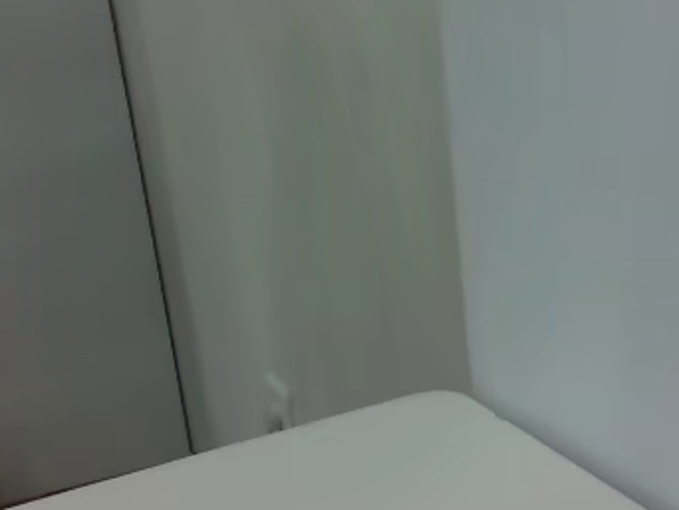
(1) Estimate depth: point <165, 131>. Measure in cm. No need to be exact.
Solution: around 184 cm
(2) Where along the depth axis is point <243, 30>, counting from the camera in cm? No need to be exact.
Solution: around 142 cm
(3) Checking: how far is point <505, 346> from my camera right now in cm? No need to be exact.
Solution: around 74 cm
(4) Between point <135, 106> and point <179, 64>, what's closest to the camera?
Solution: point <179, 64>
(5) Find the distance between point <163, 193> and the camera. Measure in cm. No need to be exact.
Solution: around 195 cm
